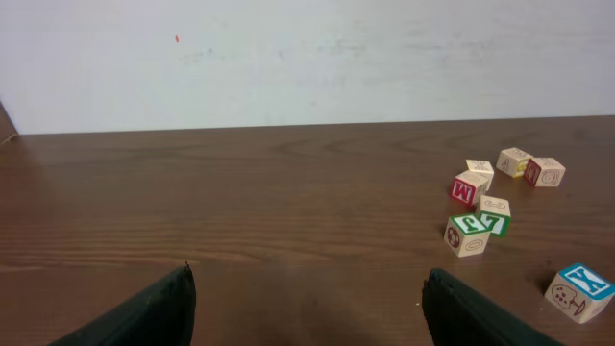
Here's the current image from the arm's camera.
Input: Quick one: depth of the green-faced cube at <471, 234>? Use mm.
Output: The green-faced cube at <471, 234> sits about 302 mm away.
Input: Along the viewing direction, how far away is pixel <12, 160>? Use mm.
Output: The depth is 517 mm.
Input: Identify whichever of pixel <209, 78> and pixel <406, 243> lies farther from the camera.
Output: Looks like pixel <209, 78>.
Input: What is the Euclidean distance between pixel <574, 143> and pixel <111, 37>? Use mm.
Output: Close to 797 mm.
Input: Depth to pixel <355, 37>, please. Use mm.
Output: It's roughly 527 mm from the lens.
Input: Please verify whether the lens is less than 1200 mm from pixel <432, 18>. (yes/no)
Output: yes
